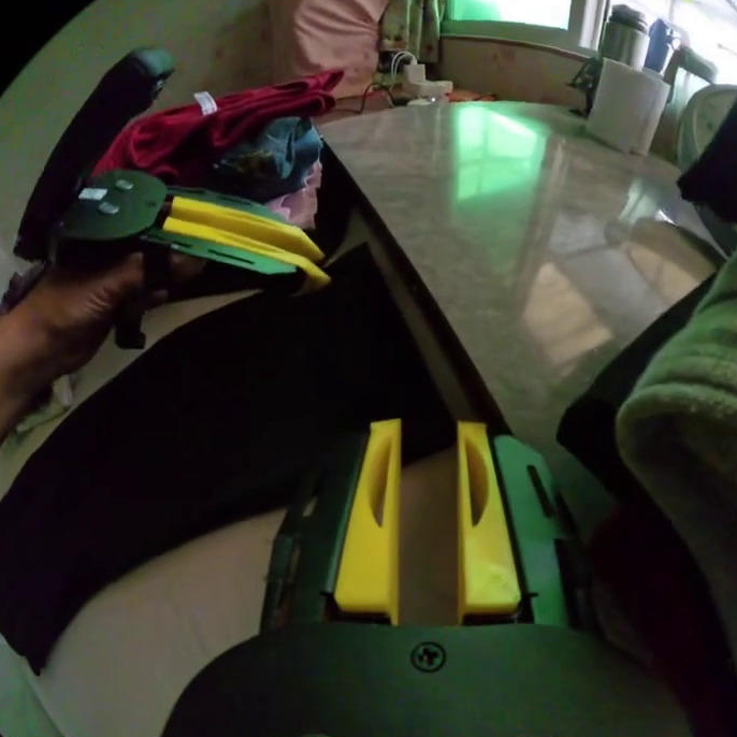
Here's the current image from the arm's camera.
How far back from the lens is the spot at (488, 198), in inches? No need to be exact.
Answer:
Approx. 11in.
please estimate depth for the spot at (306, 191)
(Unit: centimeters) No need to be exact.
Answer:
Approx. 36cm.
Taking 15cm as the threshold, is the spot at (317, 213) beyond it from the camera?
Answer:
Yes.
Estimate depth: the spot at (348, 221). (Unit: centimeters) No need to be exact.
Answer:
Approx. 35cm.
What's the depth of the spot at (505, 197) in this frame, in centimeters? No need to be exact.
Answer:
Approx. 29cm.
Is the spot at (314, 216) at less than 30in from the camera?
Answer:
Yes.
